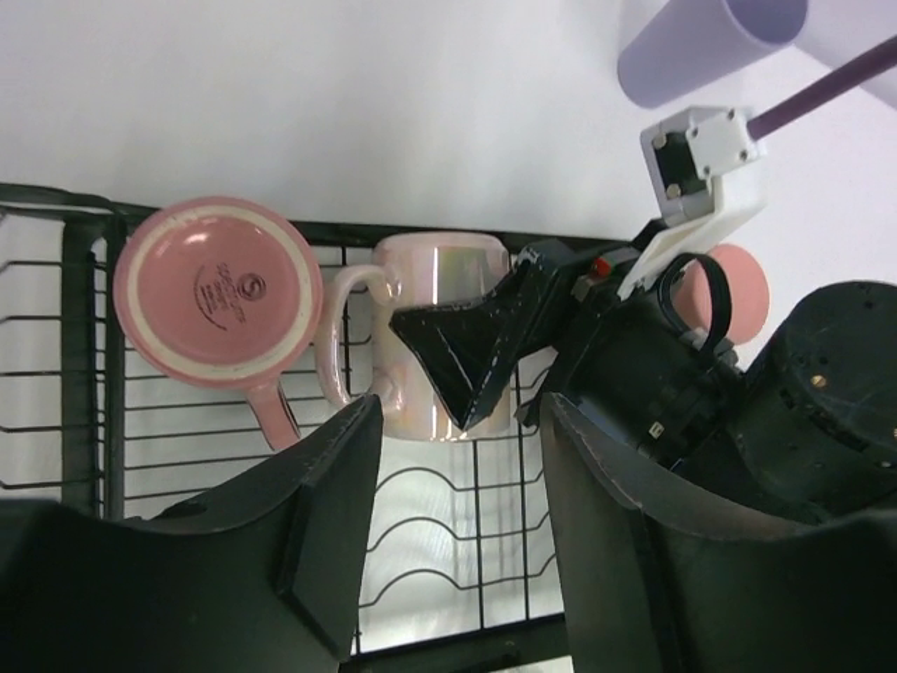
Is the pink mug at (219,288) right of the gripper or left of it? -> Left for the pink mug at (219,288).
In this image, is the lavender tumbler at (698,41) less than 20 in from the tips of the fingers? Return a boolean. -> true
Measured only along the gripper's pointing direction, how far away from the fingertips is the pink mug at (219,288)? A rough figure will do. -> Still 3 in.
